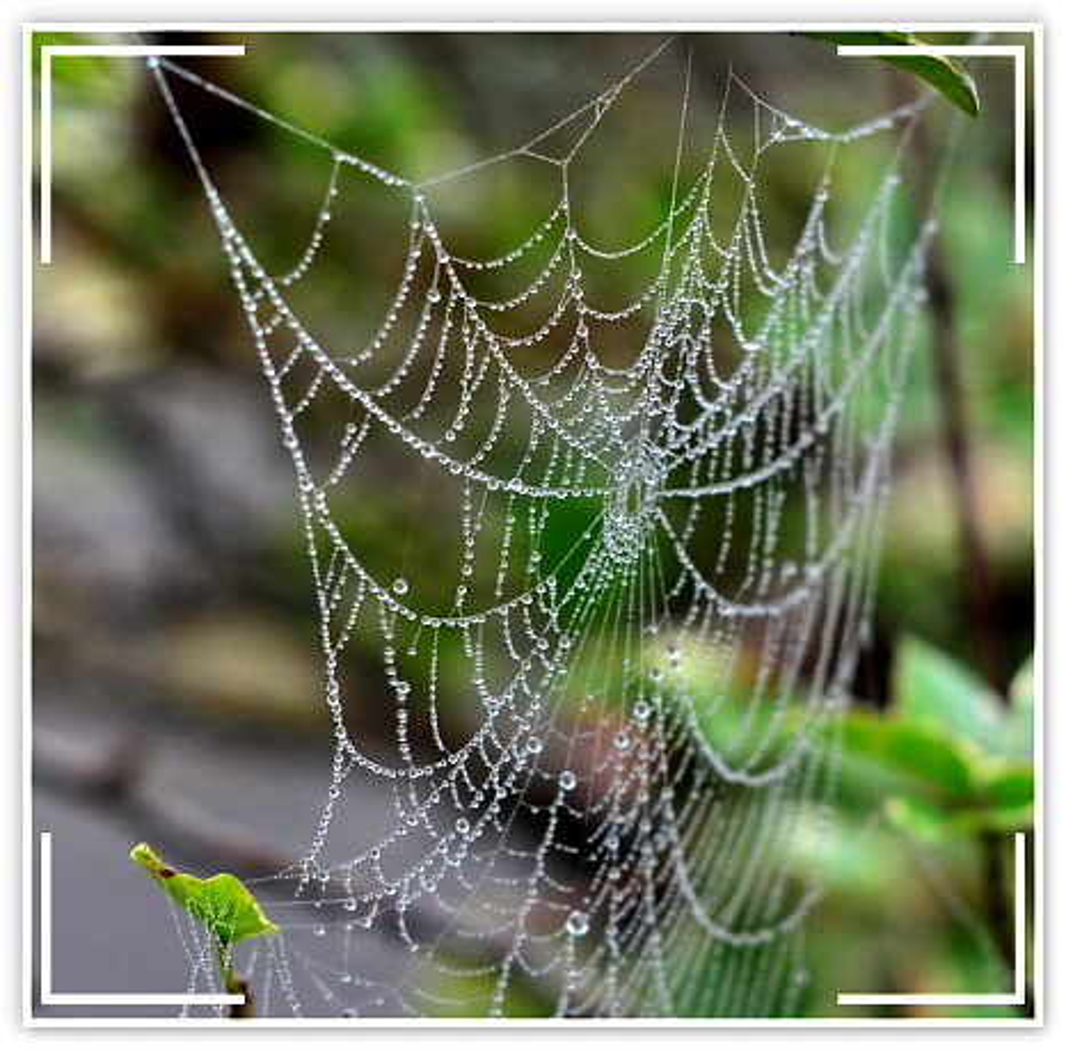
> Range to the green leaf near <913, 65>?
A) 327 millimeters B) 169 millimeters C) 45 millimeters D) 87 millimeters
A
